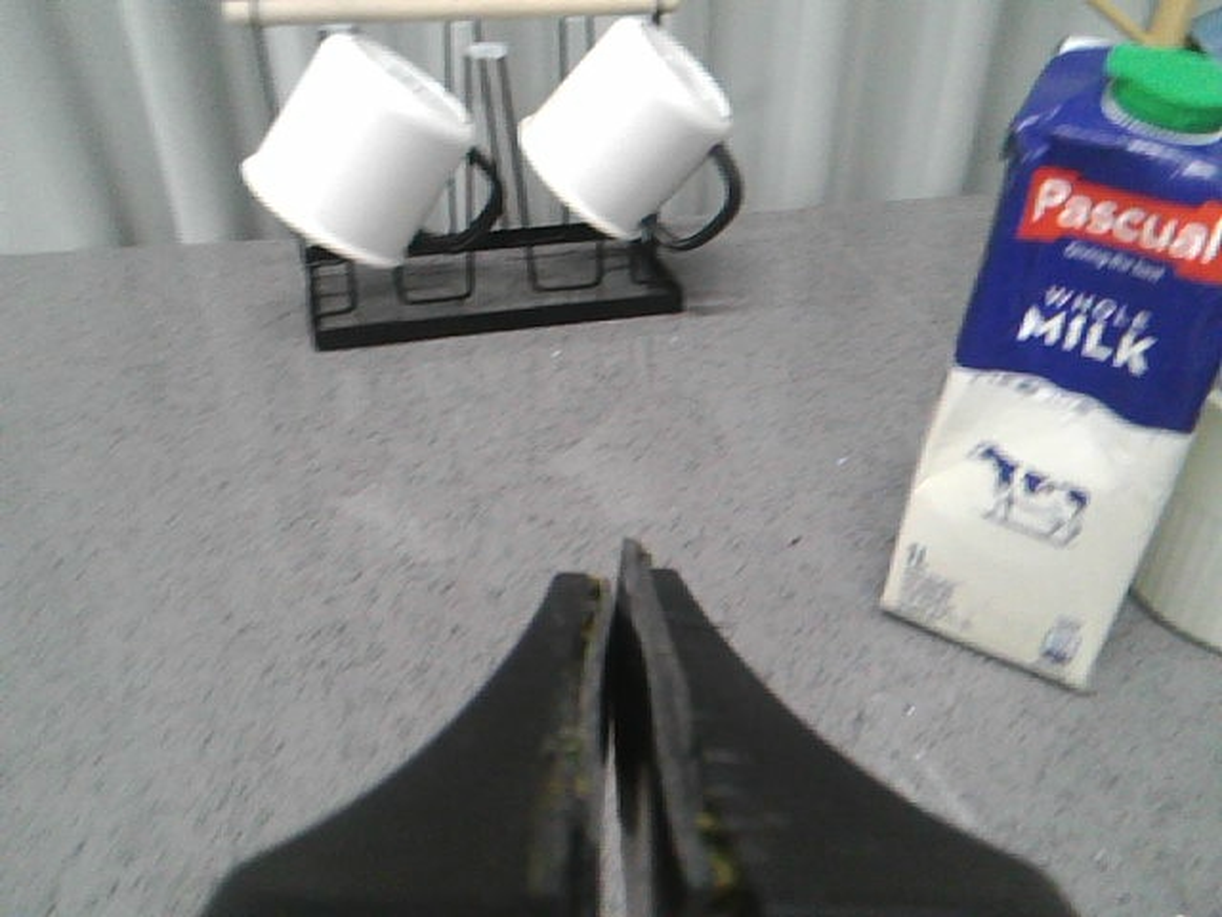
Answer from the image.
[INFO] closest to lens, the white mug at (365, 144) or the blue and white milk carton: the blue and white milk carton
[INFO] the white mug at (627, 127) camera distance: 482 millimetres
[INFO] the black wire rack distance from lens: 620 millimetres
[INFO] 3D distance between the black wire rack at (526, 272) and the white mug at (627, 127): 161 millimetres
